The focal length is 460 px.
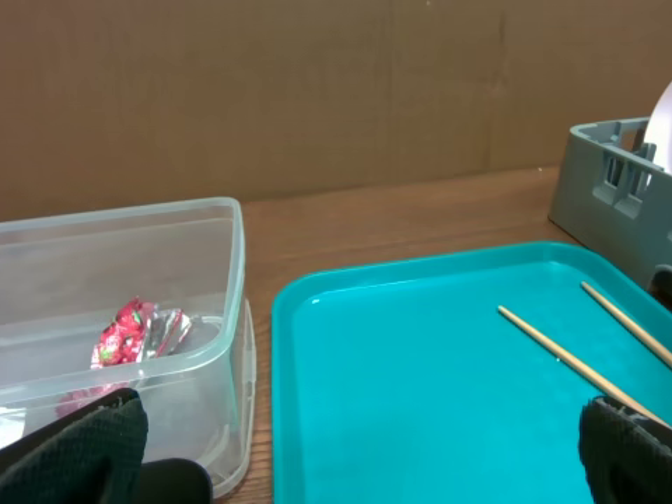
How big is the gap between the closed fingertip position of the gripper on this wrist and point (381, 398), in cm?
21.9

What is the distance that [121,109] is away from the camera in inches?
21.41

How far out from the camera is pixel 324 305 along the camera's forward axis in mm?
396

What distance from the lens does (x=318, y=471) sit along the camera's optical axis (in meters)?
0.26

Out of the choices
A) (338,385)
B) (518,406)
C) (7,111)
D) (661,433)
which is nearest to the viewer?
(661,433)

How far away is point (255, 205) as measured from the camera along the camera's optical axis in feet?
1.96

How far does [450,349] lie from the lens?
338mm

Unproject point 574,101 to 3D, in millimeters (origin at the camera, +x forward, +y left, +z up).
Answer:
(605, -330, 208)

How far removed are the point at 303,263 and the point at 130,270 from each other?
16.0cm

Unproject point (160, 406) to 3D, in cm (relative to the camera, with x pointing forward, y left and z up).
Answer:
(21.6, 8.1, -7.2)

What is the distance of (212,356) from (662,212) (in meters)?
0.37

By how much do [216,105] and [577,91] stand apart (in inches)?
18.78

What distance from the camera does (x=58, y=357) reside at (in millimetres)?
367

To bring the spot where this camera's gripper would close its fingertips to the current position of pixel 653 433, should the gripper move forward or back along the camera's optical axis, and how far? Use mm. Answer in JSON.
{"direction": "back", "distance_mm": 23}

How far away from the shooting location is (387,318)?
14.79 inches

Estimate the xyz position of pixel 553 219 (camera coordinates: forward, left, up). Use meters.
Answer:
(0.505, -0.250, 0.038)

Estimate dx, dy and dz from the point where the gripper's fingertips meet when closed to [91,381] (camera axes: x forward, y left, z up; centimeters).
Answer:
(10.6, 11.0, -2.2)

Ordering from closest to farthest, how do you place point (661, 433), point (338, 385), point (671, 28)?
point (661, 433) < point (338, 385) < point (671, 28)

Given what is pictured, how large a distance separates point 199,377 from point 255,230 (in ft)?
1.11

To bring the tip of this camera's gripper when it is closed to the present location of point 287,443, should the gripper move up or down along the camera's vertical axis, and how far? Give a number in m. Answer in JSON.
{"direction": "down", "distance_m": 0.080}

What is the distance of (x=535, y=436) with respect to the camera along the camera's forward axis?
0.873 ft

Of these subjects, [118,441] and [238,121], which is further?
[238,121]

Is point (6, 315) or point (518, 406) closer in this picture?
point (518, 406)

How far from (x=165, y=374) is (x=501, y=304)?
276mm

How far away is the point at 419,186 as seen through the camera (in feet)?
2.02

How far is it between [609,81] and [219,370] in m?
0.65

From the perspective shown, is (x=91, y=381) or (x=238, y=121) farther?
(x=238, y=121)
